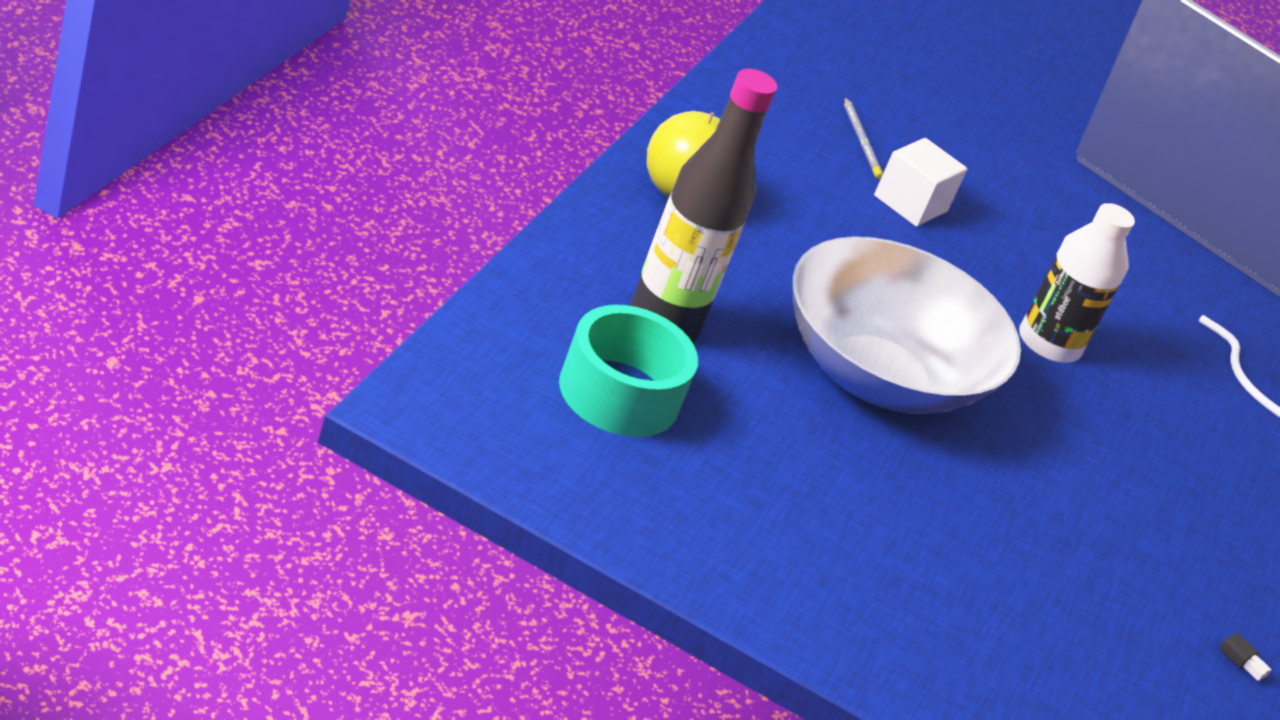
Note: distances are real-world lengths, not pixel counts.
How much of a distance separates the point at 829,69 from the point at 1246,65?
1.287ft

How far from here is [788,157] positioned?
2034 mm

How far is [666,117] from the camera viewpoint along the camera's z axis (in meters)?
2.025

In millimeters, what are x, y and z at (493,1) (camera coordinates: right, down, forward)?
(-215, -526, 3342)

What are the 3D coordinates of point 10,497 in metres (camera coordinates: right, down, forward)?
(-0.640, 0.140, 2.317)

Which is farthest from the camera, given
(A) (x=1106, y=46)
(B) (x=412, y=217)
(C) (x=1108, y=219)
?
(B) (x=412, y=217)

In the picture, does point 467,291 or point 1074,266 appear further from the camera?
point 1074,266

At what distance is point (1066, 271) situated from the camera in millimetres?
1868

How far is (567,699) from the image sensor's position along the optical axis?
2330 millimetres

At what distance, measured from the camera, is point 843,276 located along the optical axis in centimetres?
185.4

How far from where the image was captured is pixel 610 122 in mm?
3185

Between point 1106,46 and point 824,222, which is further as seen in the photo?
point 1106,46

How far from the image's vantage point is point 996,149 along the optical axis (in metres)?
2.153

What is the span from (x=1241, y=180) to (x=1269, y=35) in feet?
6.864

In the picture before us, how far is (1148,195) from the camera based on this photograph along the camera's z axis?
214.1 cm

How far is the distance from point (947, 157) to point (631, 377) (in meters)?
0.499

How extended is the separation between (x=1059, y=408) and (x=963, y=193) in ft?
0.954

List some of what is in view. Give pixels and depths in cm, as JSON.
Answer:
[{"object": "plug", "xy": [1244, 656], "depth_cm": 166.8}, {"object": "bottle", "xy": [706, 212], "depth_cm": 169.2}]
